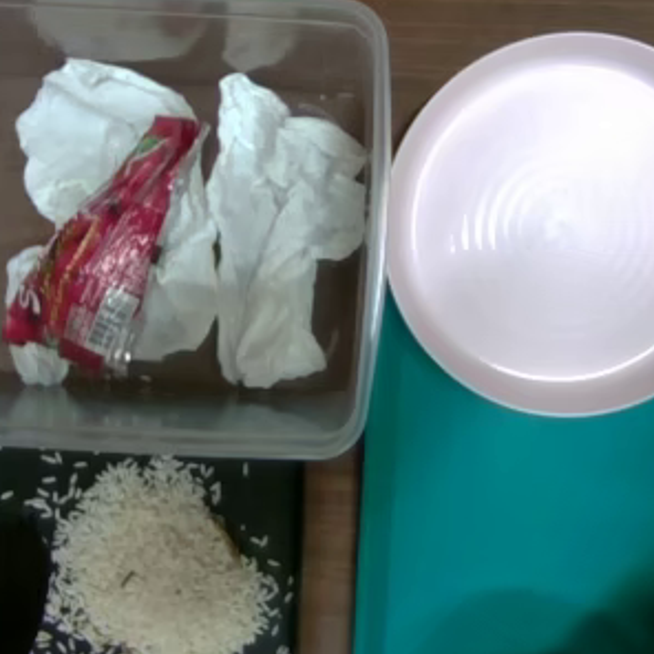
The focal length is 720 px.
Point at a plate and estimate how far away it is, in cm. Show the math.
Pixel: (575, 237)
Opposite edges: (576, 34), (576, 414)
Size in the image = 414 - 34 = 380 px
Real size: about 18.8 cm
Depth = focal length * real size / size in the image = 720 * 18.8 / 380 = 35.6 cm
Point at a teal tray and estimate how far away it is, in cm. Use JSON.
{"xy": [551, 526], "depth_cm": 38.0}
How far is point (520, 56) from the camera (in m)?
0.35
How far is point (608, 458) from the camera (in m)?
0.38
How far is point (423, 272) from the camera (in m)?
0.36
